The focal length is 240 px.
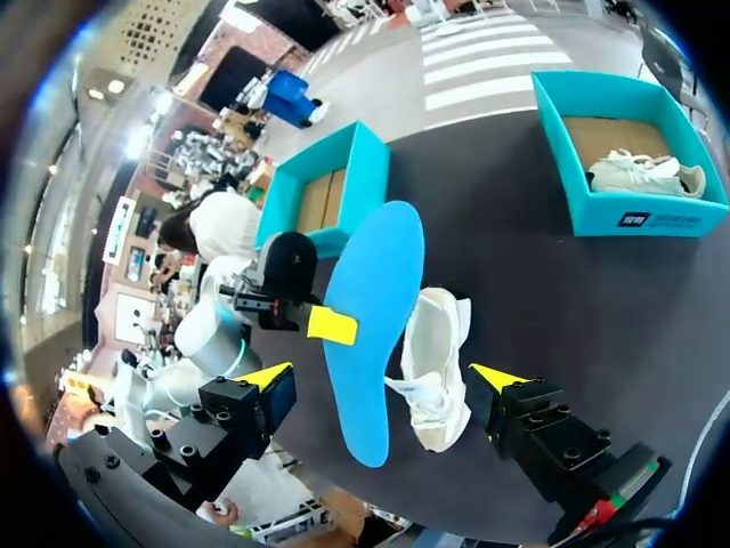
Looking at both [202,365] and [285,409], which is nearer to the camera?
[285,409]

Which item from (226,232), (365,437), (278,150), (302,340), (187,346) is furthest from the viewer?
(278,150)

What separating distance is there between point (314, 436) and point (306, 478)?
372 mm

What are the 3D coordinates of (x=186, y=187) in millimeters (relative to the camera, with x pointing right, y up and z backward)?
(-3641, 1741, -3142)

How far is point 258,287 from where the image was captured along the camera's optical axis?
9.08 inches

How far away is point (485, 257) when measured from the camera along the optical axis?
1.335ft

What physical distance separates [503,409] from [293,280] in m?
0.24

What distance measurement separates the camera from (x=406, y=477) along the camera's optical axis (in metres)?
0.39

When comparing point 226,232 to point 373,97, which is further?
point 373,97

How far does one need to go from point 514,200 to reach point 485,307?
0.21 metres

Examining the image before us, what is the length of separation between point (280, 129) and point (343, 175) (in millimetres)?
3781

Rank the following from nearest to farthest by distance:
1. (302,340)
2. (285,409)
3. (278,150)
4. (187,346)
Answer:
1. (285,409)
2. (187,346)
3. (302,340)
4. (278,150)

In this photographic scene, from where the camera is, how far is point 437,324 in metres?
0.36

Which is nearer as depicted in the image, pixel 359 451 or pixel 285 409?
pixel 285 409

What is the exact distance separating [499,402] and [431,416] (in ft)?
0.94

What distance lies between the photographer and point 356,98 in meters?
2.15

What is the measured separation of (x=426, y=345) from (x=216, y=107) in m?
6.40

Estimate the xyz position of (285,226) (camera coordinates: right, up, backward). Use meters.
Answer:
(-0.312, 0.178, -0.730)

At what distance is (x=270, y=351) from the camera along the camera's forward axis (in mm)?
735

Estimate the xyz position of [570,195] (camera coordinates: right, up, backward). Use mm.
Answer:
(320, 144, -293)

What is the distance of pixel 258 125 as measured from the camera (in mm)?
3754

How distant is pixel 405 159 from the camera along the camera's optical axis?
0.56 m

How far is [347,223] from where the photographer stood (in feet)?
1.48
